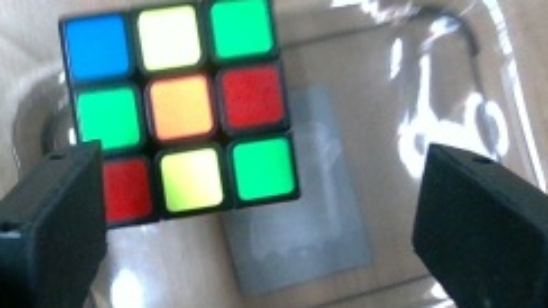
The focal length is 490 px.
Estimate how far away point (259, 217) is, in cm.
18.7
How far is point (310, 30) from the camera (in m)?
0.187
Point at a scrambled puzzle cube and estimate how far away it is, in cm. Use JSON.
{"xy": [180, 108], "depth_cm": 12.6}
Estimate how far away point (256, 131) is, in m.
0.126
